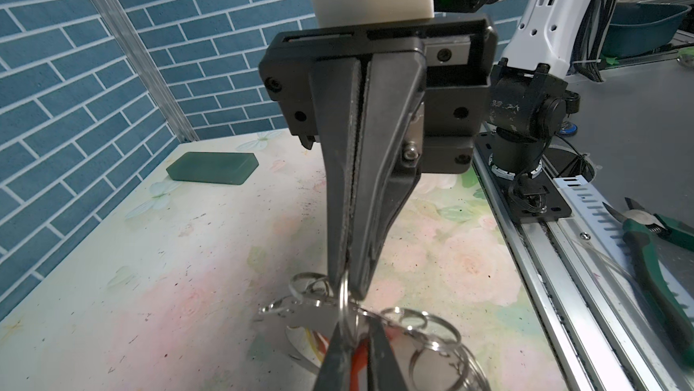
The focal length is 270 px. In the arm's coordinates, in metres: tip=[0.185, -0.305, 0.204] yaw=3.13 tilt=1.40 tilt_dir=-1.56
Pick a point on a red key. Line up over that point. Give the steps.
Red key: pixel (358, 359)
Going straight down, the gripper lands at: (354, 332)
Error right in the picture ≈ 0.002 m
Error up in the picture ≈ -0.011 m
Picture right, in the arm's axes = (cos(yaw), sin(yaw)) = (cos(3.13), sin(3.13)) = (-1.000, 0.012)
Picture up, in the arm's axes = (-sin(yaw), cos(yaw)) = (-0.012, -1.000)
Move = error right * picture right + error up * picture up = 0.002 * (-1.000, 0.012) + (-0.011) * (-0.012, -1.000) = (-0.002, 0.011) m
Goal = tip + move = (0.185, -0.305) + (-0.002, 0.011) = (0.183, -0.294) m
Distance to move = sqrt((-0.002)^2 + 0.011^2) = 0.011 m
Lined up already (within 0.02 m)? 0.011 < 0.02, so yes
